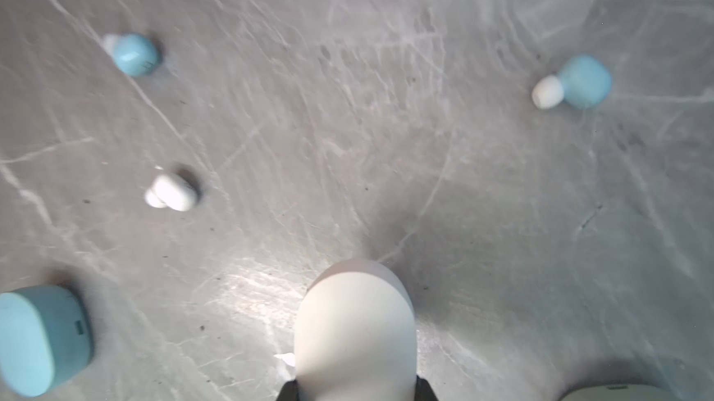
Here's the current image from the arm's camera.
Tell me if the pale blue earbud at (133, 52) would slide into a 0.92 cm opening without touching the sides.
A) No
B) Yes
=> A
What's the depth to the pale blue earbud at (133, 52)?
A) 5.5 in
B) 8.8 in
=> A
